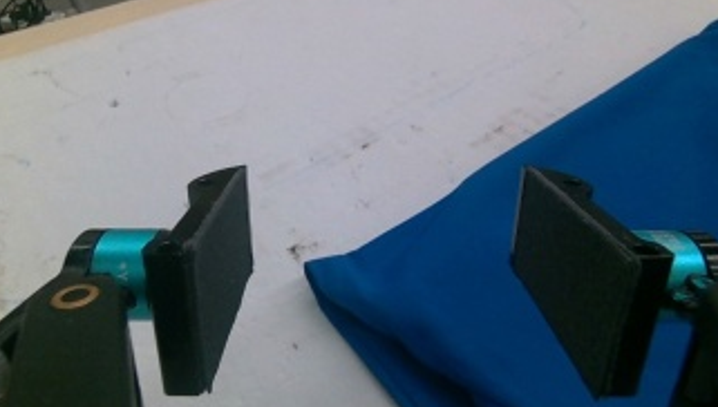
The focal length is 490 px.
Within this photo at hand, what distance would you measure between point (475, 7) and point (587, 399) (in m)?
0.298

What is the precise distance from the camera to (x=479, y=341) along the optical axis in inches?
6.91

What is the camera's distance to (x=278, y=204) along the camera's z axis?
228 mm

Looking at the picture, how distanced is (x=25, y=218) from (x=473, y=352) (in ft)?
0.669

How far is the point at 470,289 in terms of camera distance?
0.637 ft

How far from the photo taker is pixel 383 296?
0.179 m

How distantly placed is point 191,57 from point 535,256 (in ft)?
0.918

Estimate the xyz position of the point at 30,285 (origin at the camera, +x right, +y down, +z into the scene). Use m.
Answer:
(-0.135, 0.033, 0.193)

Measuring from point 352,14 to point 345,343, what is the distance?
0.864ft

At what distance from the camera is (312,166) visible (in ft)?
0.807

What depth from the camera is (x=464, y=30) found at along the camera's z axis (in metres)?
0.348

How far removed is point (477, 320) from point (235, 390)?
91mm

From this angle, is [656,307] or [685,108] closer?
[656,307]

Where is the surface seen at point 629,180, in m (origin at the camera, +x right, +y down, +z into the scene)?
(0.133, -0.012, 0.243)

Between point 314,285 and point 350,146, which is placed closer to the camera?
point 314,285

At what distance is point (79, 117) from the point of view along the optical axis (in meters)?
0.269

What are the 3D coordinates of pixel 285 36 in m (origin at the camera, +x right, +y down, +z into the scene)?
(-0.052, -0.116, 0.336)

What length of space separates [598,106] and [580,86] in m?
0.030

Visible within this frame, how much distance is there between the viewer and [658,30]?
0.356 m

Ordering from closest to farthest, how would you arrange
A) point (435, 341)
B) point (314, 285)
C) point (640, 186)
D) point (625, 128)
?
point (435, 341), point (314, 285), point (640, 186), point (625, 128)

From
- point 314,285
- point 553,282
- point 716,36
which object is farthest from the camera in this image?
point 716,36

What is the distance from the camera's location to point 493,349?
173 mm

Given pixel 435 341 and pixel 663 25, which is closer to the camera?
pixel 435 341
